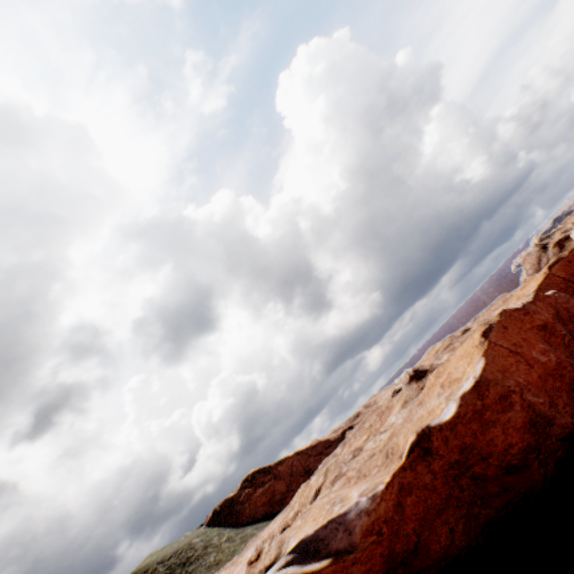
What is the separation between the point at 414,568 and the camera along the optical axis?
21807 mm

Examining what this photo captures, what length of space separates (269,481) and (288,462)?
12.9 ft

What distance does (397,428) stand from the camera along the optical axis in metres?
32.0

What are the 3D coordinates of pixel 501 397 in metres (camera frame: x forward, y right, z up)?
(24.36, 12.00, -6.25)

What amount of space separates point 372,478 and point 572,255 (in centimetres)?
4315

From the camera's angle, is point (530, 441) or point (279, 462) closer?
point (530, 441)

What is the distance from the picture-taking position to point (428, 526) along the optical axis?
22.4 metres

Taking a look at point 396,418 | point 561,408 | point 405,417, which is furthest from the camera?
point 396,418

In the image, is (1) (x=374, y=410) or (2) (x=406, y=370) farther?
(1) (x=374, y=410)

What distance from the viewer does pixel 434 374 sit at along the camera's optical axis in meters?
32.3

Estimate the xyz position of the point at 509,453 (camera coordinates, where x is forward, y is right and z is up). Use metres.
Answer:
(23.91, 12.21, -9.21)

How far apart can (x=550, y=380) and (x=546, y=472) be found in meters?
5.65

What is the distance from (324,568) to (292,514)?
13.6m

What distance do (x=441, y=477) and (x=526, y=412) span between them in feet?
20.7

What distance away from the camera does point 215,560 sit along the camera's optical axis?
51264 millimetres

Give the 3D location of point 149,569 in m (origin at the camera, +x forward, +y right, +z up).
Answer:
(55.45, -18.00, -37.10)

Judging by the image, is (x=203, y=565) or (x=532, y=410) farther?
(x=203, y=565)

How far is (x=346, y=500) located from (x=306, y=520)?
104 inches

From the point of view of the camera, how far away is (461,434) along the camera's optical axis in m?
23.5

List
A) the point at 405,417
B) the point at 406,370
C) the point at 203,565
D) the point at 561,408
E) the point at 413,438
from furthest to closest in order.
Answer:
the point at 203,565
the point at 406,370
the point at 405,417
the point at 561,408
the point at 413,438

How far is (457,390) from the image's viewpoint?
2618cm

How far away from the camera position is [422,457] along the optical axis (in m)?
23.0

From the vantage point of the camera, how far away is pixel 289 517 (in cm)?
3265
